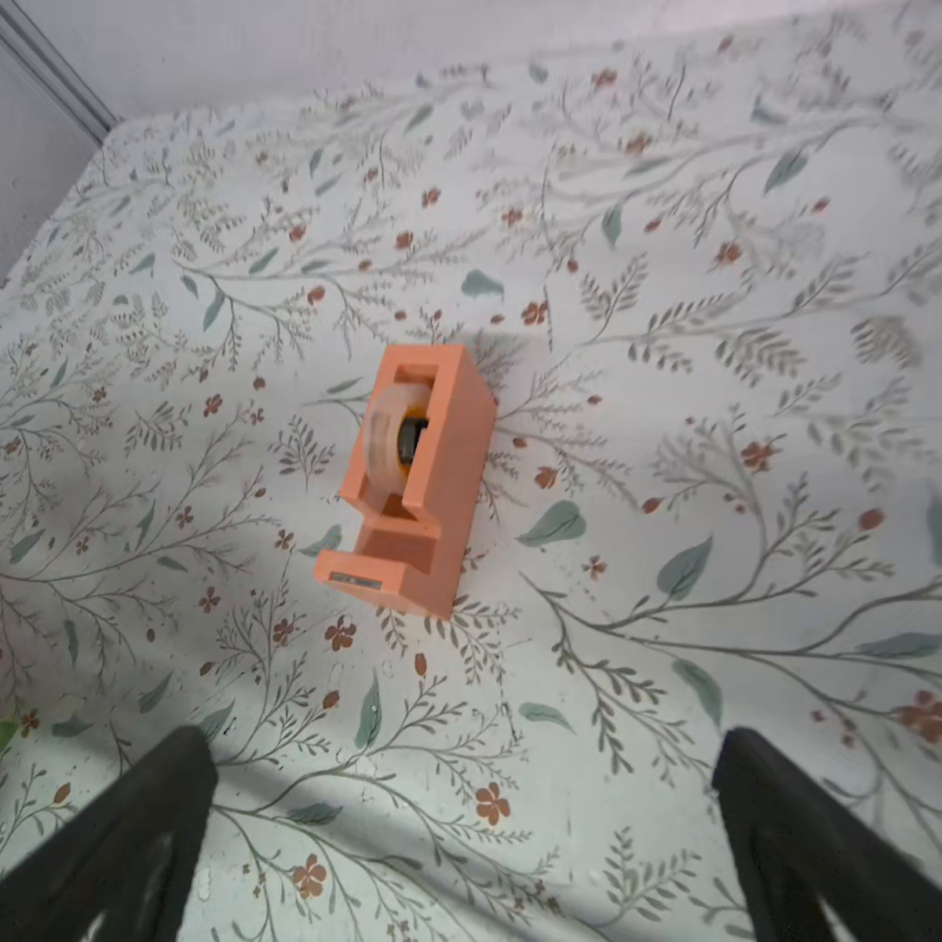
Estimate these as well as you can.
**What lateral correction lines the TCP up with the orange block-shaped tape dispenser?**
28 millimeters to the left

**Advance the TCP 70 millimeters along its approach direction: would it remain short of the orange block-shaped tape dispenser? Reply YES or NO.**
YES

